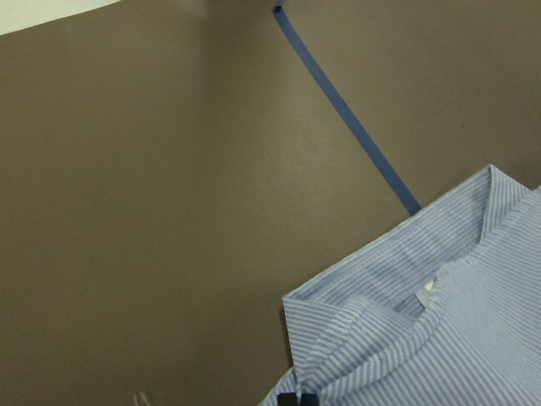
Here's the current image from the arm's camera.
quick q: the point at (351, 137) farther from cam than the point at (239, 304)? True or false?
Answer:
true
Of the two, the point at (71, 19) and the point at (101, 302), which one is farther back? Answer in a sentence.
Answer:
It would be the point at (71, 19).
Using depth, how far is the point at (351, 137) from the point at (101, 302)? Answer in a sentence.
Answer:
They're about 19 cm apart.
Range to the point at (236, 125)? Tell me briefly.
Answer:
Maybe 28 cm.
